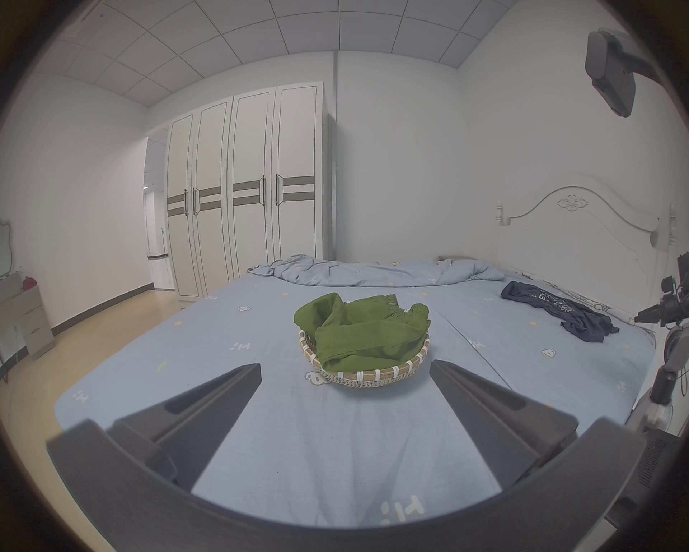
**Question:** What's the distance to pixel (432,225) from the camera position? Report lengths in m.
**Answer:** 1.851m

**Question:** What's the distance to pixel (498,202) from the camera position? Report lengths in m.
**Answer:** 1.295m

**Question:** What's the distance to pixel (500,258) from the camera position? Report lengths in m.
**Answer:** 1.310m

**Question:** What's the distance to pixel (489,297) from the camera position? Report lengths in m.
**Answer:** 0.725m

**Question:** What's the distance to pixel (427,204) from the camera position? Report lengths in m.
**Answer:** 1.796m

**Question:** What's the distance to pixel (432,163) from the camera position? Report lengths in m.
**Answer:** 1.684m

